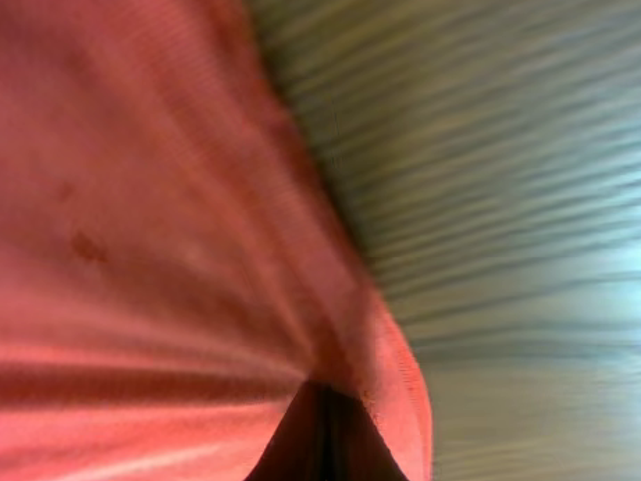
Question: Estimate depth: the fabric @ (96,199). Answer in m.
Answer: 0.082 metres

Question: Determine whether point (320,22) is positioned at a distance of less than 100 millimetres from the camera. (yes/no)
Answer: yes

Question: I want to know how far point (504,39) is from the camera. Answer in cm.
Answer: 5.8 centimetres

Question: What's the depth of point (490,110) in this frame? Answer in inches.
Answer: 2.5 inches

